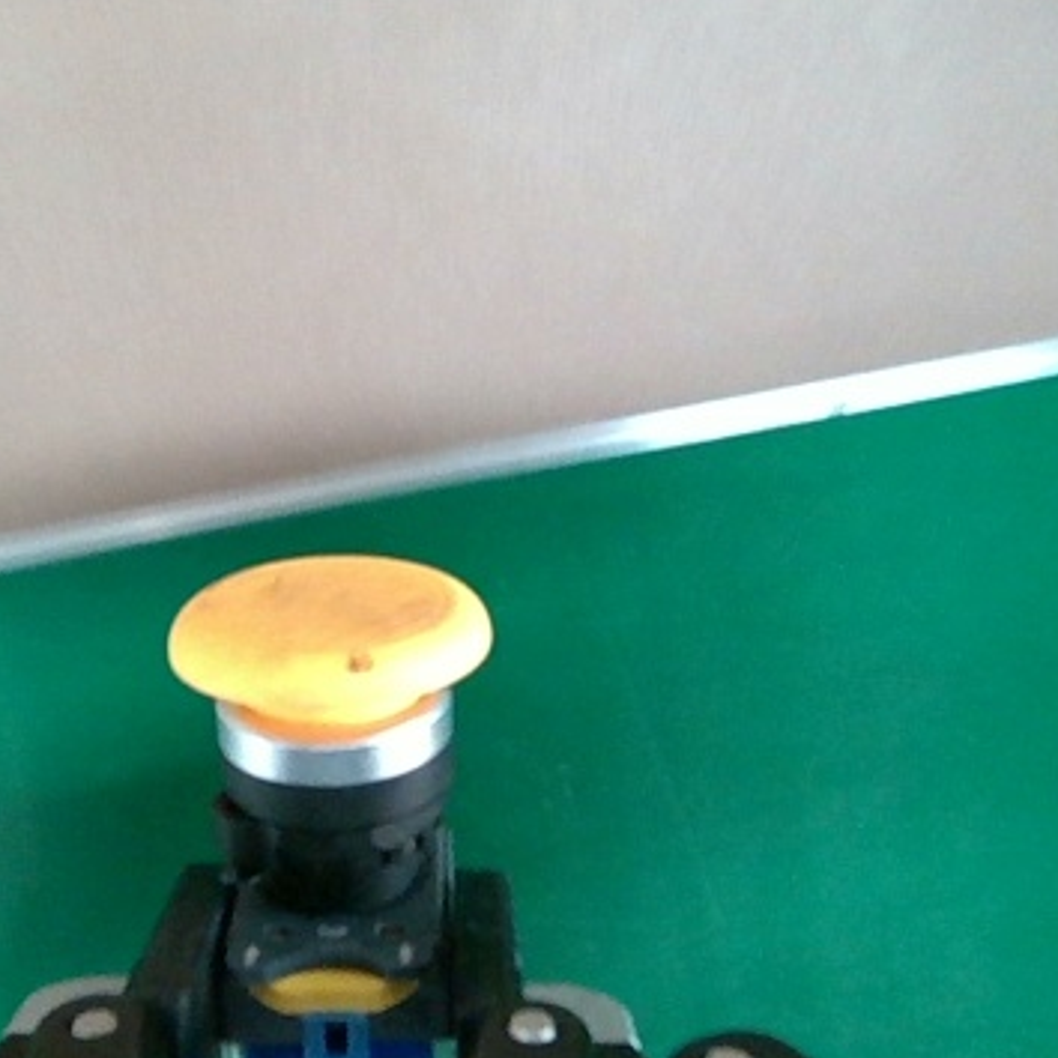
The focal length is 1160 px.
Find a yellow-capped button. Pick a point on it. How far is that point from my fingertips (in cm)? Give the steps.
Where the fingertips would meet: at (349, 943), depth ~ 16.4 cm
Yellow-capped button: at (330, 644), depth ~ 13.3 cm
Forward = object depth - fingertip depth = 13.3 - 16.4 = -3.1 cm
Right of the fingertips ~ 0.0 cm
Down from the fingertips ~ -4.6 cm
Distance = sqrt(forward**2 + right**2 + down**2) = sqrt((-3.1)**2 + 0.0**2 + (-4.6)**2) = 5.5 cm
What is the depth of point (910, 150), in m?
0.255
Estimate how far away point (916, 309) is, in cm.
26.2
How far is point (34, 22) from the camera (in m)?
0.257
